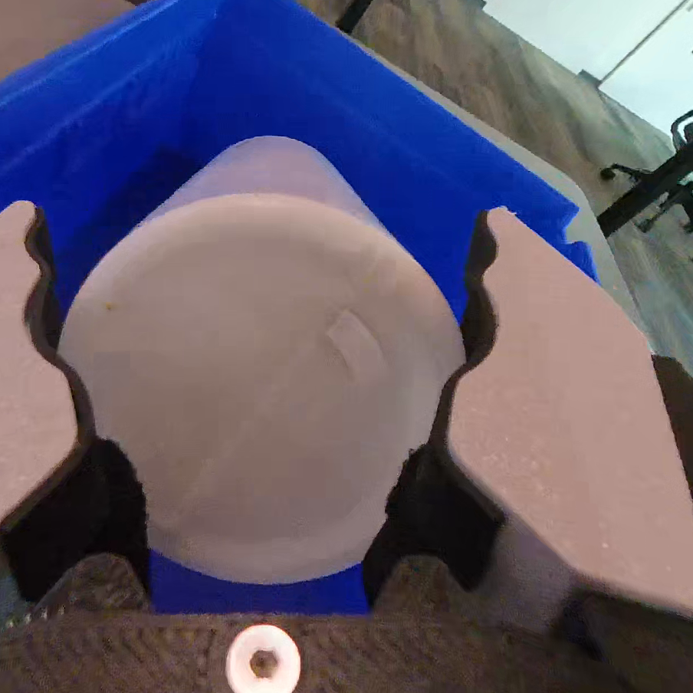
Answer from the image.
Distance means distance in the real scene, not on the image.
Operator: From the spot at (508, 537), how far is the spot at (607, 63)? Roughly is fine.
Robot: 210 inches
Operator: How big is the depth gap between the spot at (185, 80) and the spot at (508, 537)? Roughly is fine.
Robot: 8 inches
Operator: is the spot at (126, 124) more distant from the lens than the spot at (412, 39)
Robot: no
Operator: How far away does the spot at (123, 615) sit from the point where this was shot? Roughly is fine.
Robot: 2 inches
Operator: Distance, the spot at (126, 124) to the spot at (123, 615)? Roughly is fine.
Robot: 9 inches
